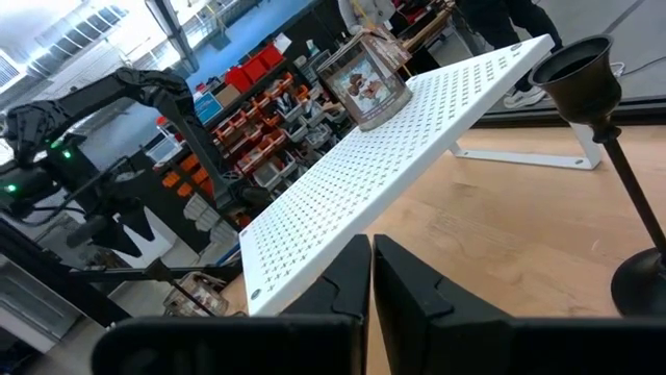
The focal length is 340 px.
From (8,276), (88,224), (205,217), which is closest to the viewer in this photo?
(88,224)

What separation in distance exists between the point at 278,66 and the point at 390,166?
219.1cm

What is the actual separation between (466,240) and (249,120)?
2164 mm

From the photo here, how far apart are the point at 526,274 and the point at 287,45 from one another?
234.5 cm

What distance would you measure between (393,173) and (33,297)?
513.2 centimetres

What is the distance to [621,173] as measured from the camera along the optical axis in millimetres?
167

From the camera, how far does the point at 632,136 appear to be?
319mm

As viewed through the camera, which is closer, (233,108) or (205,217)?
(233,108)

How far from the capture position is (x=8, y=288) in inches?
146.40

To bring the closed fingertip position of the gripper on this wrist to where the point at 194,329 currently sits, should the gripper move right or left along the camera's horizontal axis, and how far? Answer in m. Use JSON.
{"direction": "left", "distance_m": 0.025}

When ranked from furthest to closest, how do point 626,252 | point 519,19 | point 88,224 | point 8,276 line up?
point 8,276 > point 519,19 > point 88,224 > point 626,252

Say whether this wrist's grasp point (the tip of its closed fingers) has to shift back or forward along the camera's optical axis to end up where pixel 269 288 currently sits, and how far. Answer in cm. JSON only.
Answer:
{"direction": "forward", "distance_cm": 14.2}

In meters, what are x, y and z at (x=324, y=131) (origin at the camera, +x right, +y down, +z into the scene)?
(-0.077, -0.411, 2.392)

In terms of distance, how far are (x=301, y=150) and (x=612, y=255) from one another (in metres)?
2.293

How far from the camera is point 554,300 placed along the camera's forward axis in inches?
9.80

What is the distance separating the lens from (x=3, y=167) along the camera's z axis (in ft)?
1.557

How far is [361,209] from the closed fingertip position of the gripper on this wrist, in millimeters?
142

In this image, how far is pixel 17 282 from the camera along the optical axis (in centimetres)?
376.2

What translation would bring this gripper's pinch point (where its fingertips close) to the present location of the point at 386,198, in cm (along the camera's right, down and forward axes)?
(2.8, -1.2, 14.1)

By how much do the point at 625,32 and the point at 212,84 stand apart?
8.689 feet

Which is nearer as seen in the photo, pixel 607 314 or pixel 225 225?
pixel 607 314

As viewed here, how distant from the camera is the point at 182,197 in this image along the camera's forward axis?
273.3cm

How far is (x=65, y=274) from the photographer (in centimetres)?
65.1

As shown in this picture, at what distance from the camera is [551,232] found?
297 mm

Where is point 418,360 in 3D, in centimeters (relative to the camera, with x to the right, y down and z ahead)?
(1.6, 3.2, 6.3)

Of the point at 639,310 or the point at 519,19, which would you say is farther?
the point at 519,19

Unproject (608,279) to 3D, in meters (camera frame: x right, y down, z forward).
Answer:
(0.192, 0.063, 0.235)
